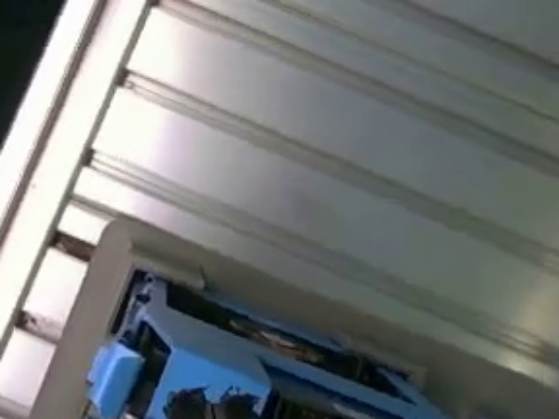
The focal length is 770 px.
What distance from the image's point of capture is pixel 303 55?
34.9 cm

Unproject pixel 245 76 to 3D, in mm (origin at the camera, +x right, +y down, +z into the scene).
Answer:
(-16, -60, 345)

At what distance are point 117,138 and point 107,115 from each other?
0.011m

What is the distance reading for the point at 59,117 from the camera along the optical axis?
0.338 m

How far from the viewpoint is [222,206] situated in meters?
0.347

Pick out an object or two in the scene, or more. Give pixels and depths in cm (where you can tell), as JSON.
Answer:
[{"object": "disk", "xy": [282, 379]}, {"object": "pale holder", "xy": [99, 317], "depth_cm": 33.3}]

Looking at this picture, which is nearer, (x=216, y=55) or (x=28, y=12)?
(x=216, y=55)

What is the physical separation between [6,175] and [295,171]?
0.130 metres

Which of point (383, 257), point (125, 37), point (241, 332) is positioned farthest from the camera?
point (383, 257)

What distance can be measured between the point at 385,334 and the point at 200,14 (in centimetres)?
16.4

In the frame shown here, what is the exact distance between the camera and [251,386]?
19.2cm

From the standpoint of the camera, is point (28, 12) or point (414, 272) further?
point (28, 12)

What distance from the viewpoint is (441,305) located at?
363 mm

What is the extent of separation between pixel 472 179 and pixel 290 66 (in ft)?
0.316

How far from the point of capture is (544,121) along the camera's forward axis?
36.6cm

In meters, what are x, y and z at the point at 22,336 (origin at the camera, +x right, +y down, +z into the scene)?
(-0.115, 0.057, 0.336)

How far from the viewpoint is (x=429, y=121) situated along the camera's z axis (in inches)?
14.12

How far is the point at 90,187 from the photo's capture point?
33.7 cm
